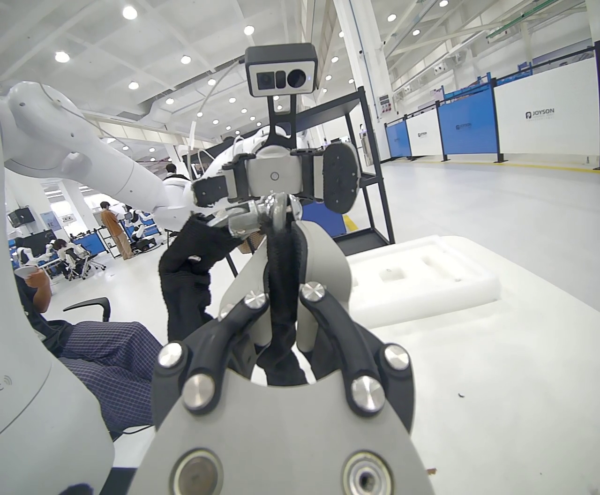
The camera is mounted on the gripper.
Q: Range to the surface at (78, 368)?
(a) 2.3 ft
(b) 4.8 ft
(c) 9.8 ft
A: a
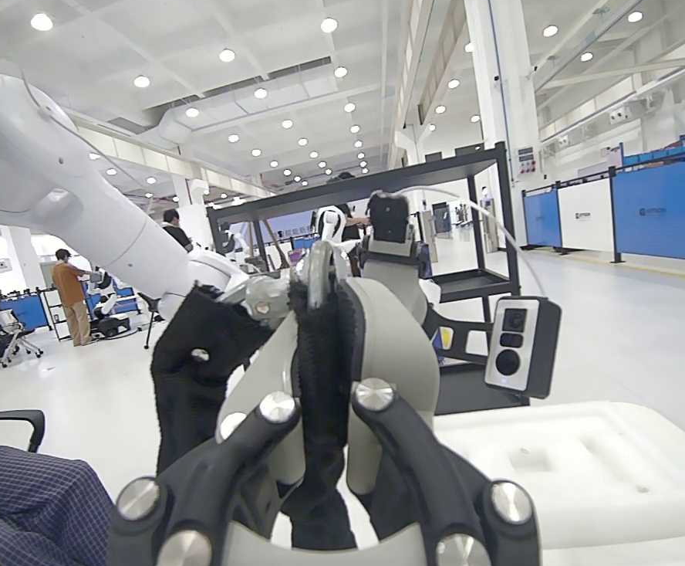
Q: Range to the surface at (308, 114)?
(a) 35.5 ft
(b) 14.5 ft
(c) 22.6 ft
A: c
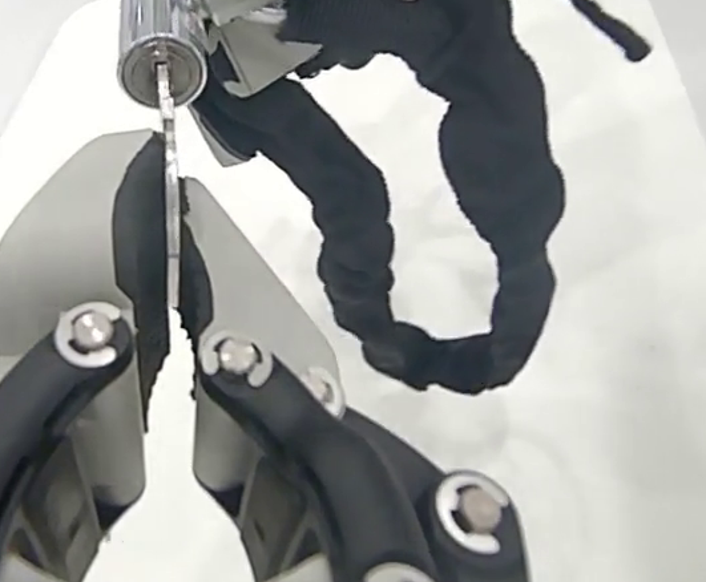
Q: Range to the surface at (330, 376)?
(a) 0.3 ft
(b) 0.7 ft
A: a
